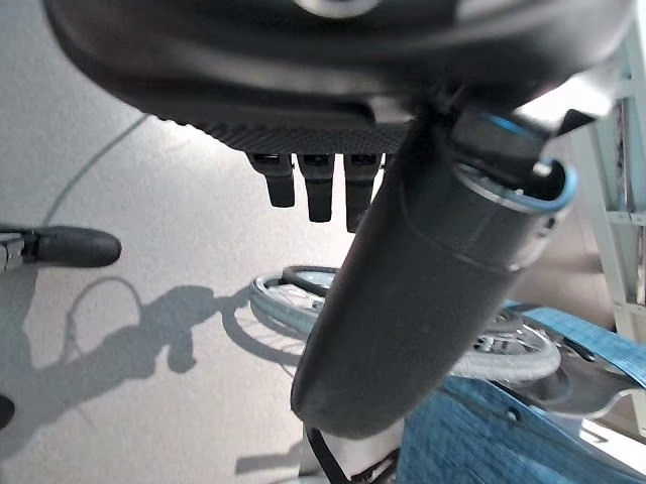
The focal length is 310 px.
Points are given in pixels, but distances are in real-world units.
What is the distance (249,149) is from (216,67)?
0.04m

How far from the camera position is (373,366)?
0.241 feet

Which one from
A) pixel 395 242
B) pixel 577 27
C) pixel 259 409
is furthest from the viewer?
pixel 259 409

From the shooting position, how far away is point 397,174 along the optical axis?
0.202 feet

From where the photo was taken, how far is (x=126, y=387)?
54.2cm

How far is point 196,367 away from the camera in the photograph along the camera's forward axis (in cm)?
59.4

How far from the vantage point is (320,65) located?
46 millimetres

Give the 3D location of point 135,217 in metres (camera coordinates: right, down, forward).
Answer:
(-0.348, -0.062, 0.526)

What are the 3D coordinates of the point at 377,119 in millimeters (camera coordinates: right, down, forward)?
(7, -25, 57)

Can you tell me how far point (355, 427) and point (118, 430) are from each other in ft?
2.16

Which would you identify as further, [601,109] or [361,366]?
[361,366]

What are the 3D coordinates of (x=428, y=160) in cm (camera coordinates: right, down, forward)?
(1.6, -1.7, 5.5)

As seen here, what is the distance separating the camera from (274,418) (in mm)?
687

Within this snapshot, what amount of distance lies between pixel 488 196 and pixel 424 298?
23mm

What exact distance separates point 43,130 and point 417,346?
641mm

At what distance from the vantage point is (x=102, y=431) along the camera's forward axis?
1.739 ft

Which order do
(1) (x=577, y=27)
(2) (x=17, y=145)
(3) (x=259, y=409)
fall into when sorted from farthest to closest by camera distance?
(3) (x=259, y=409) > (2) (x=17, y=145) > (1) (x=577, y=27)

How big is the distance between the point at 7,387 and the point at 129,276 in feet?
0.78

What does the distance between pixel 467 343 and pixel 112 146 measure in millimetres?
622

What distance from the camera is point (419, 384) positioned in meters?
0.07

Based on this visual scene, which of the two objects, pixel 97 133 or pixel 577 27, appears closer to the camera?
pixel 577 27

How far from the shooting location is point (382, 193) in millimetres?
67
